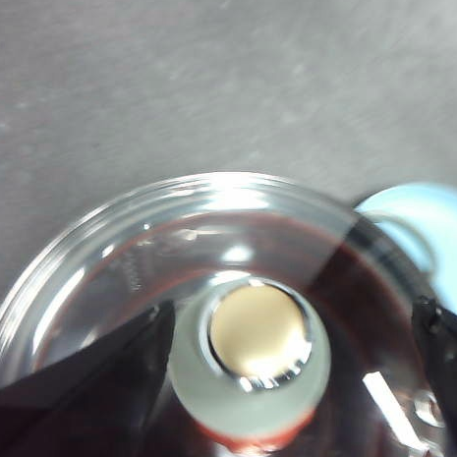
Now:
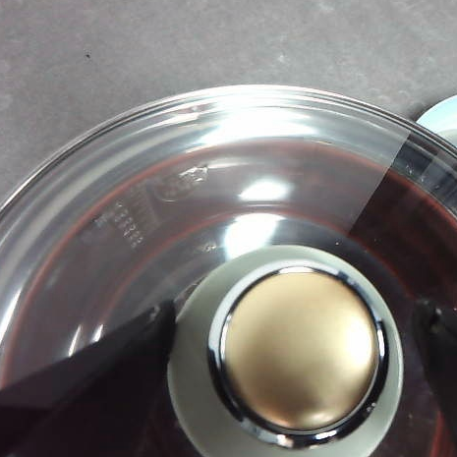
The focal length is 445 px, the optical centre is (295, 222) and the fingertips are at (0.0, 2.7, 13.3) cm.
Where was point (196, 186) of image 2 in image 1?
[186, 245]
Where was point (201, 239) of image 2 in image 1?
[188, 288]
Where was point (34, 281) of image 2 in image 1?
[61, 310]
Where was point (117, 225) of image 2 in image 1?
[124, 271]
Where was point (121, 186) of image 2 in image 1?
[130, 241]
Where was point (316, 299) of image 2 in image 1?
[270, 301]
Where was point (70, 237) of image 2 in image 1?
[89, 277]
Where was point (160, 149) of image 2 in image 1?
[162, 215]
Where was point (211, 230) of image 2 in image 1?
[196, 281]
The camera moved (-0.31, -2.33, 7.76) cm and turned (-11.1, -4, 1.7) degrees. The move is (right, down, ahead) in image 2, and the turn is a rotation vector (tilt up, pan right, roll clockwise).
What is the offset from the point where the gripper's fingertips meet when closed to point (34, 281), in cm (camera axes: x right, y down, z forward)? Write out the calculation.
Match in image 1: (61, 310)
Lens distortion: small
With the camera's turn undone = (61, 310) rotated by (11.1, 4, -1.7) degrees = (105, 227)
Disparity in x = 105 − 34 = 71 px
Pixels from centre = 105 − 295 = -190 px
Depth = (focal length × move right − pixels from centre × move ahead) / disparity = (445 × (-0.31) − (-190) × 7.76) / 71 = (-137.95 − (-1474.4)) / 71 = 1336.45 / 71 = 18.8 cm
Right of the camera = (x − centre x) × depth / focal length = (34 − 295) × 18.8 / 445 = -11.0 cm
Down from the camera = (y − centre y) × depth / focal length = (281 − 222) × 18.8 / 445 = 2.5 cm
Offset = (right, down, depth) − fingertips = (-11.0, 2.5, 18.8) − (0.0, 2.7, 13.3) = (-11.0, -0.2, 5.5) cm
If I closed now, would that point be between the fingertips? no
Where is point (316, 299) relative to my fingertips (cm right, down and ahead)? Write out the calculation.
Match in image 1: (270, 301)
Lens distortion: small
With the camera's turn undone = (270, 301) rotated by (11.1, 4, -1.7) degrees = (302, 214)
Disparity in y = 214 − 299 = -85 px
Pixels from centre = 214 − 222 = -8 px
Depth = (focal length × move down − pixels from centre × move ahead) / disparity = (445 × (-2.33) − (-8) × 7.76) / (-85) = (-1036.85 − (-62.08)) / (-85) = -974.77 / (-85) = 11.5 cm
Right of the camera = (x − centre x) × depth / focal length = (316 − 295) × 11.5 / 445 = 0.5 cm
Down from the camera = (y − centre y) × depth / focal length = (299 − 222) × 11.5 / 445 = 2.0 cm
Offset = (right, down, depth) − fingertips = (0.5, 2.0, 11.5) − (0.0, 2.7, 13.3) = (0.5, -0.7, -1.8) cm
If I closed now, would that point be between the fingertips? maybe
